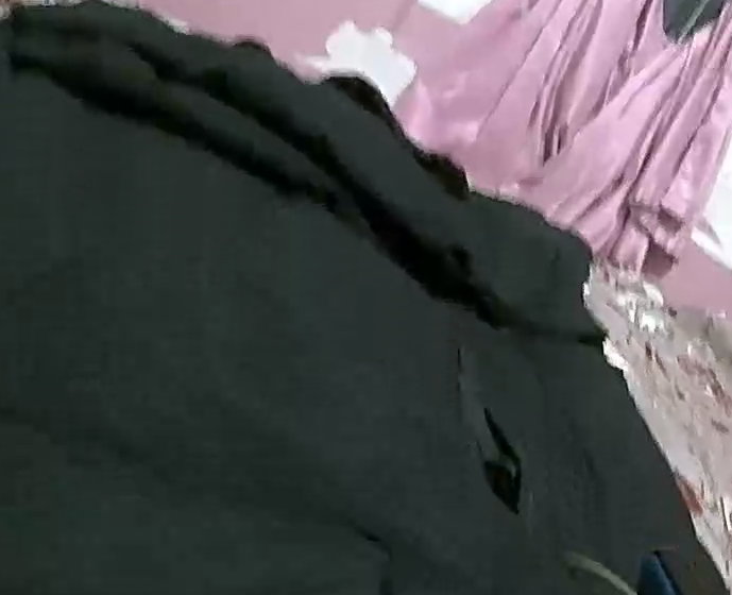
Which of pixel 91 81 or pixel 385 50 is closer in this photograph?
pixel 91 81

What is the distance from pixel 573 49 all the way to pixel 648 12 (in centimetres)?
21.1

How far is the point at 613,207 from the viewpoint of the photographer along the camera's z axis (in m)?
1.326

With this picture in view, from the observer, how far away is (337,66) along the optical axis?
4.733 ft

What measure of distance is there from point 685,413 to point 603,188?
2.079 feet

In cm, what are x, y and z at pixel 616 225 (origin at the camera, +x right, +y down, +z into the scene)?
(53.2, -16.5, 133.6)

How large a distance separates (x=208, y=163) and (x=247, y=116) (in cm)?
5.2

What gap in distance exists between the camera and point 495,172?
1.386 meters

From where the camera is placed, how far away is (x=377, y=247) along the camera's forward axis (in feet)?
1.211

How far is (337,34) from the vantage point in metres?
1.425

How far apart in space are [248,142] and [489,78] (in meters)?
1.098

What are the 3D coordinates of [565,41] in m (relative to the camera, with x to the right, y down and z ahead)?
(0.400, -0.554, 1.272)

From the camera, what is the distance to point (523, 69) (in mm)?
1306

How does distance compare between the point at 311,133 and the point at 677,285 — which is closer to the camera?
the point at 311,133

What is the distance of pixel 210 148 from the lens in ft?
1.190

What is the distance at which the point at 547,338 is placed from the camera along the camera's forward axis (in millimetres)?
366

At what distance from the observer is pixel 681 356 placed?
108.5 centimetres

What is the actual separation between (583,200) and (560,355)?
107.8 cm

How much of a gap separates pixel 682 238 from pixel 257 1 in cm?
111.9

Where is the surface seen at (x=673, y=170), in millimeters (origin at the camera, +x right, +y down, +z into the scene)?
(642, -290, 1278)

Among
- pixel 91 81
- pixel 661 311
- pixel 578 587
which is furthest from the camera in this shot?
pixel 661 311

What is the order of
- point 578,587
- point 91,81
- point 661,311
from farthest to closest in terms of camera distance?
point 661,311, point 91,81, point 578,587

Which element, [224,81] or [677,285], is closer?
[224,81]
